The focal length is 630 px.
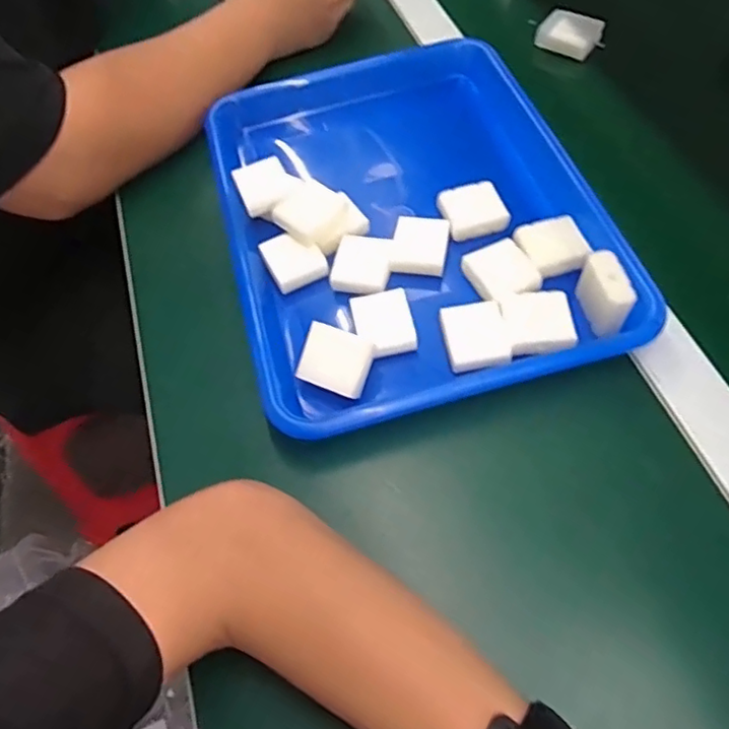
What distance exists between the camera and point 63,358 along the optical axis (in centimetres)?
69.6

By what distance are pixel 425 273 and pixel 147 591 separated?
26.6cm

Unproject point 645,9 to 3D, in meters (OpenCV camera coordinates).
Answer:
(0.586, -0.741, 1.307)

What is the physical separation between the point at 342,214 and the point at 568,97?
46.19 inches

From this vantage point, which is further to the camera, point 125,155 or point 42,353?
point 42,353

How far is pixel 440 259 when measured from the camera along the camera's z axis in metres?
0.429

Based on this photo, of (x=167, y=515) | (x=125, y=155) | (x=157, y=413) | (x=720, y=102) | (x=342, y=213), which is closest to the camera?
(x=167, y=515)

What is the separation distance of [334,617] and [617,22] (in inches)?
57.32

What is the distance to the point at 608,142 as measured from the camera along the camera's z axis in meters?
1.403

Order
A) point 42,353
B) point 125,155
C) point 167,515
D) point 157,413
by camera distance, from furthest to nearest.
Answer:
1. point 42,353
2. point 125,155
3. point 157,413
4. point 167,515

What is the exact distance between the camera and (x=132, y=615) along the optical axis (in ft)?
0.832

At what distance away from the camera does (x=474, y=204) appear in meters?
0.445

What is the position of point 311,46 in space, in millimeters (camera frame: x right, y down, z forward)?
(-50, -296, 582)

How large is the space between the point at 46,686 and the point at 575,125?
1.485 metres

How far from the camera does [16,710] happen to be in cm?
20.8

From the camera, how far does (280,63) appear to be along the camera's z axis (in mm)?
586

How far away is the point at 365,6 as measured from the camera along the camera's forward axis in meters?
0.598

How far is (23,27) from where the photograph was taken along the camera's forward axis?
1.721 feet

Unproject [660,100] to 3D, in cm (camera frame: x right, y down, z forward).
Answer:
(62.8, -56.1, 132.8)

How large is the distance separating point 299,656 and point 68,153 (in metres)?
0.385

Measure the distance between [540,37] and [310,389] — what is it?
1.341ft

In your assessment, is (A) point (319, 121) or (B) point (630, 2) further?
(B) point (630, 2)

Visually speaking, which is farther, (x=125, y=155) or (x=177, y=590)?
(x=125, y=155)
